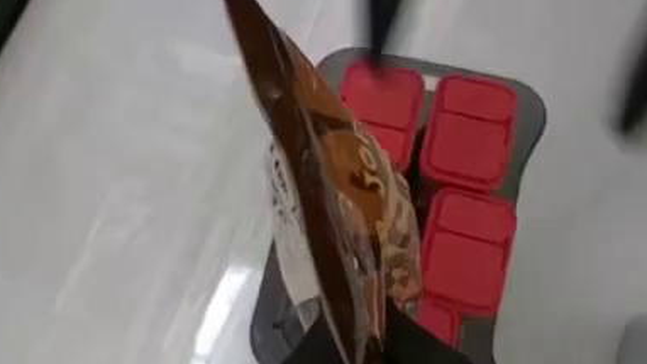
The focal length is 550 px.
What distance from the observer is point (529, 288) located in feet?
1.24

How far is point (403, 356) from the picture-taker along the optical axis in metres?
0.08

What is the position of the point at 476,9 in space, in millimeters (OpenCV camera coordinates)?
(116, -131, 435)

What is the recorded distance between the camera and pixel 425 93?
1.138 feet

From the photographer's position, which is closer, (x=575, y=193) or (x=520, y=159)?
(x=520, y=159)

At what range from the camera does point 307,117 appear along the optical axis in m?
0.08

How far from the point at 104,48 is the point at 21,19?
71 millimetres

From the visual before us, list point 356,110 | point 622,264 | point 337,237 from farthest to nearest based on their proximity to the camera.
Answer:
1. point 622,264
2. point 356,110
3. point 337,237

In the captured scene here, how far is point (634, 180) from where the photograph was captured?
0.40 meters

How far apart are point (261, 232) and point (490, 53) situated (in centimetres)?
21.8

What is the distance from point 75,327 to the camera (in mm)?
364

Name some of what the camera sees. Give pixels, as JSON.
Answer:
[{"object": "orange-brown spice packet", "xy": [326, 173]}]

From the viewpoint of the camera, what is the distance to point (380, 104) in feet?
1.04

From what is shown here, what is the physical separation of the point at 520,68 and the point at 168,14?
27.0cm

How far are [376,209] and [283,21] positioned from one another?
0.36 m

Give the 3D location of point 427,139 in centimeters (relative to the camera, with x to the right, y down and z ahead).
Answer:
(5.8, -2.3, 31.2)

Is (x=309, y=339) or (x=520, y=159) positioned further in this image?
(x=520, y=159)

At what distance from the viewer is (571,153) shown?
40.5 centimetres
